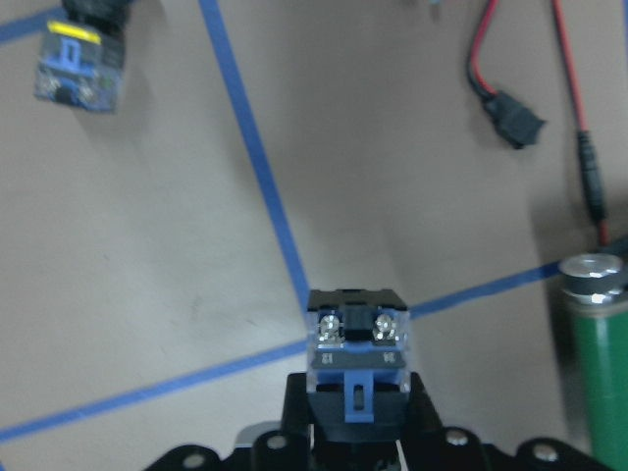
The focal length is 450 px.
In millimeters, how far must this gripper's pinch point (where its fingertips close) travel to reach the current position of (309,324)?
43

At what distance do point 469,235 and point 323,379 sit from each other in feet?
0.66

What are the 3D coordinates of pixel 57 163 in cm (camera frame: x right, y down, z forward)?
(-15.5, -4.4, 27.1)

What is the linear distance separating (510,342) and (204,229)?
227 millimetres

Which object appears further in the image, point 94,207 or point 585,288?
point 94,207

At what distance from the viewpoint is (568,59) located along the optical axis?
10.91 inches

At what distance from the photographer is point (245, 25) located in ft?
0.85

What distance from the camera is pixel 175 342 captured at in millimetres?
305

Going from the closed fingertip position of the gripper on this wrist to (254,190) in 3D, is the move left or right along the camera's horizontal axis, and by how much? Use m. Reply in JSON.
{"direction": "left", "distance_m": 0.051}

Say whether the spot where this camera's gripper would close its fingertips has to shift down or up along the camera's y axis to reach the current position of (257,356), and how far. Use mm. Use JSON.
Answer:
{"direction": "down", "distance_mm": 25}

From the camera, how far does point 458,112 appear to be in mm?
281

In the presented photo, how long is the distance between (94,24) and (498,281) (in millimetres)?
286

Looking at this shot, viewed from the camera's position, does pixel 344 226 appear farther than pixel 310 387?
Yes

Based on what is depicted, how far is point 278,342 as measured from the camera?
12.24 inches

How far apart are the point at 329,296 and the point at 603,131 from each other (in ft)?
0.80

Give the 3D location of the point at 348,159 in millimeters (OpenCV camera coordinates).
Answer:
(20, -49, 284)

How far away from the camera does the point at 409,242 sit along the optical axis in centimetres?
30.0

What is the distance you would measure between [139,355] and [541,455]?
266 millimetres

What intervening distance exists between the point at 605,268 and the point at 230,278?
0.22 meters

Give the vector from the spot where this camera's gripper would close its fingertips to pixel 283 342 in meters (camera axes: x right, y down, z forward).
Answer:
(-0.035, 0.015, 0.151)

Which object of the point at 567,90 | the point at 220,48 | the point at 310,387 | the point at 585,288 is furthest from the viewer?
the point at 567,90

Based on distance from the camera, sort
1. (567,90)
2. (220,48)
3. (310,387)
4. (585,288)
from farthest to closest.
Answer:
(567,90), (220,48), (585,288), (310,387)

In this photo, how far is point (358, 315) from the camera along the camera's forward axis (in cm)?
13.4

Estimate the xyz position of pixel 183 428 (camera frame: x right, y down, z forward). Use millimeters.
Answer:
(-94, 135, 321)

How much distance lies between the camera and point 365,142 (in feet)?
0.93

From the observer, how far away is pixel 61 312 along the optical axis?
29.4 centimetres

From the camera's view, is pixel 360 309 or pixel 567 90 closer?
pixel 360 309
